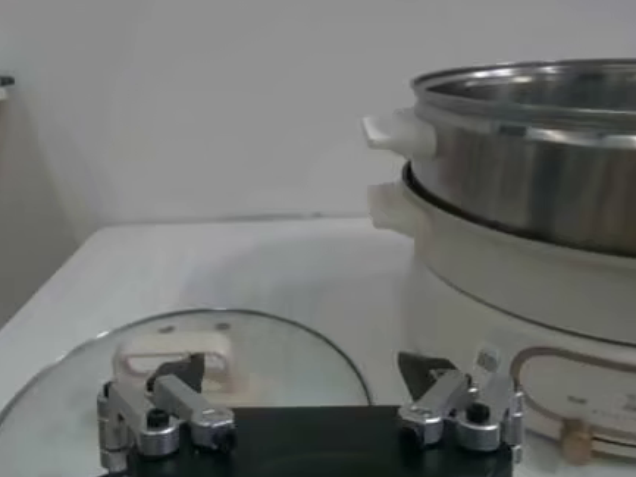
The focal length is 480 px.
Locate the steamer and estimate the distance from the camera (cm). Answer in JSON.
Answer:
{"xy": [583, 165], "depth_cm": 25.5}

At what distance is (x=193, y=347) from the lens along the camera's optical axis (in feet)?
1.070

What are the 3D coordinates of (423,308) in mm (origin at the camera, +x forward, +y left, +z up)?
(388, -82, -56)

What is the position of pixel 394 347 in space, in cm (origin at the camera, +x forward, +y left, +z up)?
(43.4, -6.7, -9.7)

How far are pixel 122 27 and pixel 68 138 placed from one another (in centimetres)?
17.2

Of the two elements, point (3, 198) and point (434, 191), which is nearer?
point (434, 191)

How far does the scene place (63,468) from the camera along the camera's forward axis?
30.9 cm

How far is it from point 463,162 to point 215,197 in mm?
454

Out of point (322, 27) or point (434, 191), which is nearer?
point (434, 191)

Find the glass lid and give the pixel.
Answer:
(288, 347)

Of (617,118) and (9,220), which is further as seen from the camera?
(9,220)

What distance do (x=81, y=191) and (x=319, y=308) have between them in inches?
16.56

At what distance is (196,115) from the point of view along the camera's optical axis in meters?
0.648

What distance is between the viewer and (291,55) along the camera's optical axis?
62.3 centimetres

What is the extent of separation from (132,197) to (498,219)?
1.795ft

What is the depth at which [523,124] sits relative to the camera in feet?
0.878

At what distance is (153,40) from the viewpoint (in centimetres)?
60.7

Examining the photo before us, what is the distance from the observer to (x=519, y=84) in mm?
457

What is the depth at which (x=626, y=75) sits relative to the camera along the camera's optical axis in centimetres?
45.5
